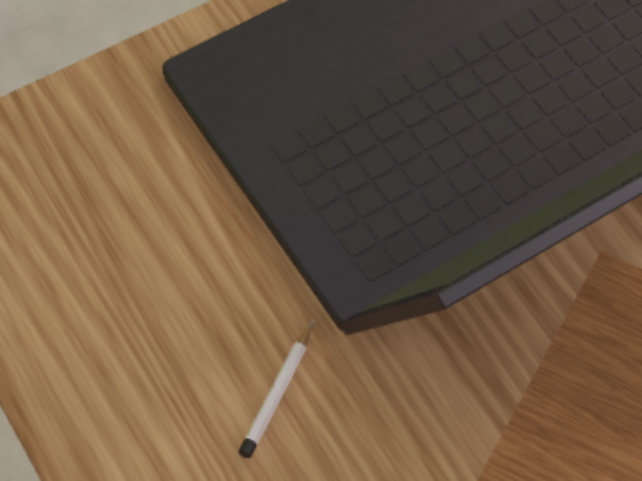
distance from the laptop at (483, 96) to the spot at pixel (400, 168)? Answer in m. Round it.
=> about 0.07m
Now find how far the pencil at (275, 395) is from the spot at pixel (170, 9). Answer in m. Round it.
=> about 1.17m
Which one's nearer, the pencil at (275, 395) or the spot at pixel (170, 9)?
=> the pencil at (275, 395)
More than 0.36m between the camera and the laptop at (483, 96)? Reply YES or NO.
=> YES
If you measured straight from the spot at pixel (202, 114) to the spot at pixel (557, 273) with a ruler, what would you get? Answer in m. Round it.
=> about 0.23m
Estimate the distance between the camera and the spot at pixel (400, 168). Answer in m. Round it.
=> about 0.85m
